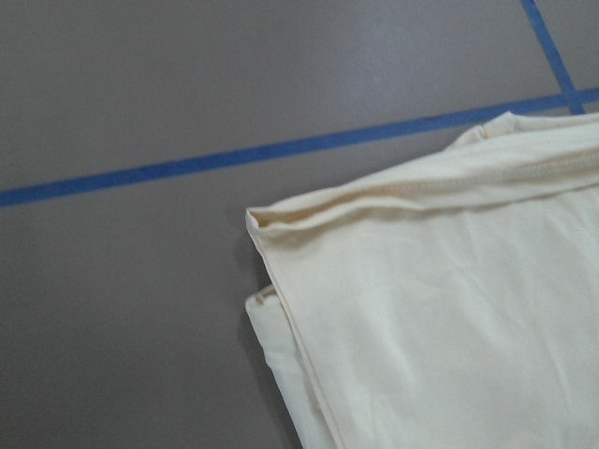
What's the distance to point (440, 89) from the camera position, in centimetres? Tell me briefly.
It's roughly 28.3 cm from the lens.
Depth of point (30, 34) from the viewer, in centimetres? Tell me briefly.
About 27.6 cm.
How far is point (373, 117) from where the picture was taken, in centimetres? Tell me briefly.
Close to 27.3 cm.
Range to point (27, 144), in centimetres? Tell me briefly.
I'd estimate 25.6 cm.
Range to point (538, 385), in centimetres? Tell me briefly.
21.7 cm, roughly.
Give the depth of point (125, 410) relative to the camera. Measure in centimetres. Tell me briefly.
Approximately 21.6 cm.
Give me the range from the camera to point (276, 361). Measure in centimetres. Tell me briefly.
Maybe 21.9 cm.
